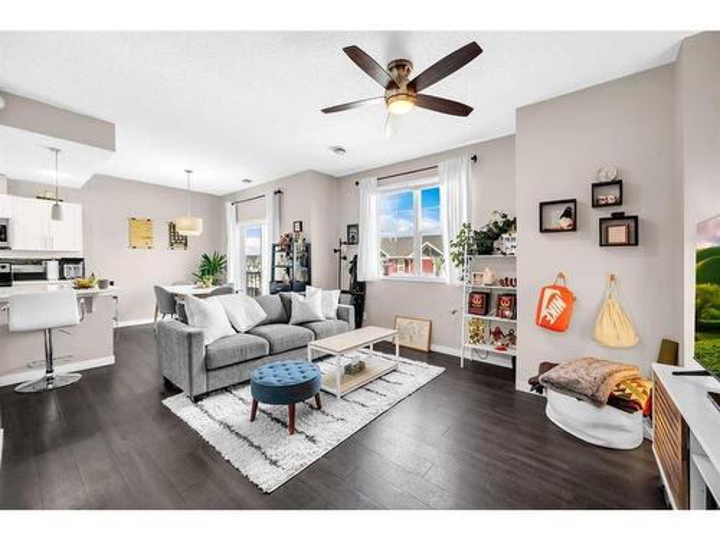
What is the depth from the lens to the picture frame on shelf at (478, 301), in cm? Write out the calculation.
Edge pixels: (478, 291), (478, 315)
Real size parallel to the image plane ≈ 28.9 cm
Apparent size = 315 − 291 = 24 px
Focal length ≈ 300 px
Distance from the camera = focal length × real size ÷ apparent size = 300 × 28.9 ÷ 24 = 361.2 cm
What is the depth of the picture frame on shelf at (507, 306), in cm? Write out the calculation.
Edge pixels: (506, 293), (506, 319)
Real size parallel to the image plane ≈ 28.1 cm
Apparent size = 319 − 293 = 26 px
Distance from the camera = focal length × real size ÷ apparent size = 300 × 28.1 ÷ 26 = 324.2 cm
